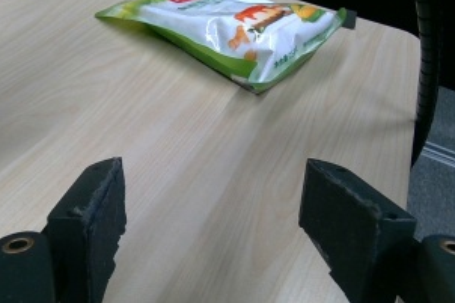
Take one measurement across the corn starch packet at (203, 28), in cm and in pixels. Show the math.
Real span ~ 19.6 cm
Edges: (112, 6), (312, 54)
Span in pixels = sqrt((312 - 112)**2 + (54 - 6)**2) = 206 px
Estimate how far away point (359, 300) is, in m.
0.075
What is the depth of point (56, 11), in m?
0.336
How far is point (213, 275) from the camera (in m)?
0.166
